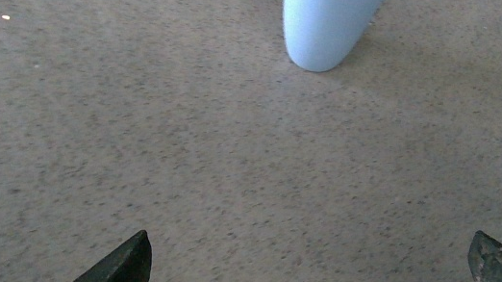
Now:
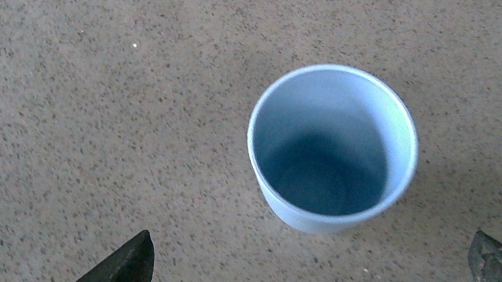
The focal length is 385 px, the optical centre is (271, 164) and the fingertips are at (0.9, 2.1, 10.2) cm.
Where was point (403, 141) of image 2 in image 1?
out of view
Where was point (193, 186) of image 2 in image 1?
[224, 33]
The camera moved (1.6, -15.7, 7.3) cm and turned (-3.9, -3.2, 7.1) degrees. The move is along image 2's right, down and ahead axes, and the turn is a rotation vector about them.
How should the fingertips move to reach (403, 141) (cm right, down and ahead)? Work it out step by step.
In image 1: out of view, so can't triangulate
Depth by eye ~ 18.7 cm
Right of the camera = (x - centre x) * depth / focal length = (403 - 271) * 18.7 / 385 = 6.4 cm
Down from the camera = (y - centre y) * depth / focal length = (141 - 164) * 18.7 / 385 = -1.1 cm
From the fingertips = (right, down, depth) - fingertips = (6.4, -1.1, 18.7) - (0.9, 2.1, 10.2) = (5.5, -3.2, 8.5) cm
Would closing now pinch that exact spot? no
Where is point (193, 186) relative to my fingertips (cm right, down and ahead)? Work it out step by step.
In image 1: (224, 33)
Lens distortion: small
Without the rotation = (224, 33) rotated by (3.9, 3.2, -7.1) degrees = (227, 10)
Parallax in y = 10 - 186 = -176 px
Pixels from centre = 10 - 164 = -154 px
Depth = (focal length * move down - pixels from centre * move ahead) / parallax = (385 * (-15.7) - (-154) * 7.3) / (-176) = (-6044.5 - (-1124.2)) / (-176) = -4920.3 / (-176) = 28.0 cm
Right of the camera = (x - centre x) * depth / focal length = (193 - 271) * 28.0 / 385 = -5.7 cm
Down from the camera = (y - centre y) * depth / focal length = (186 - 164) * 28.0 / 385 = 1.6 cm
From the fingertips = (right, down, depth) - fingertips = (-5.7, 1.6, 28.0) - (0.9, 2.1, 10.2) = (-6.6, -0.5, 17.8) cm
Would closing now pinch that exact spot? no
